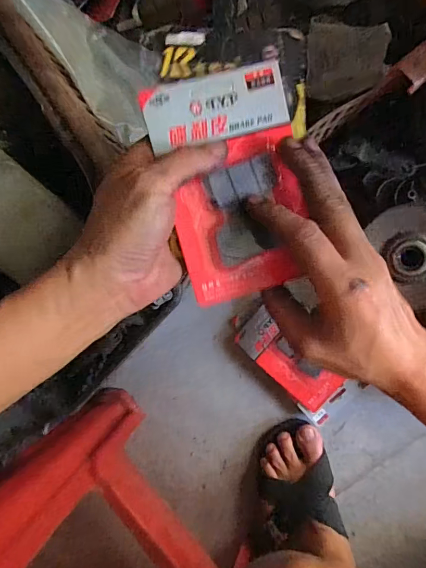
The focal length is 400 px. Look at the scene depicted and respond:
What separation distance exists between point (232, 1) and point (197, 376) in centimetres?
48.2

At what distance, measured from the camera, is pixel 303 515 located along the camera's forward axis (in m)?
0.54

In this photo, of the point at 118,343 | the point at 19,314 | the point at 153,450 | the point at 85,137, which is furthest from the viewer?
the point at 153,450

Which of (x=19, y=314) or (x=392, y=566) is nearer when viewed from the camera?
(x=19, y=314)

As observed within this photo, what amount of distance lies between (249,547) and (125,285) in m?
0.50

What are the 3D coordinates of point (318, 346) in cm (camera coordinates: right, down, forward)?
(7.4, 4.4, 28.1)

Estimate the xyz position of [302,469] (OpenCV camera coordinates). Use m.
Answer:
(0.124, 0.256, 0.557)

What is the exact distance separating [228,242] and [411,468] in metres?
0.49

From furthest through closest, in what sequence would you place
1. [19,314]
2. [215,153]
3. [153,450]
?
[153,450] → [215,153] → [19,314]

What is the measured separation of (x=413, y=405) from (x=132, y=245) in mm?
227

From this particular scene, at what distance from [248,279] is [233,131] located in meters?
0.11

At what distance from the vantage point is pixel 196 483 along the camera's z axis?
61.8cm

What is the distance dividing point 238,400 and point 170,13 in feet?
1.63

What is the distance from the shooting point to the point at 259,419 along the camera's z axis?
1.977ft

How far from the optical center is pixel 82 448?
49.1cm

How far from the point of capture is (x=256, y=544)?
0.56 m

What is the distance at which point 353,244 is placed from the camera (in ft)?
0.87

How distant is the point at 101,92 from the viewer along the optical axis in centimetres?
37.0

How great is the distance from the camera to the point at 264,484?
573 millimetres

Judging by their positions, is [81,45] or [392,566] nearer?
[81,45]

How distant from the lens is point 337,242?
0.875 ft

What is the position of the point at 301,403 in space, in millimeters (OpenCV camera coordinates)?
(126, 168, 569)

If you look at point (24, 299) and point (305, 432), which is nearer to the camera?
point (24, 299)
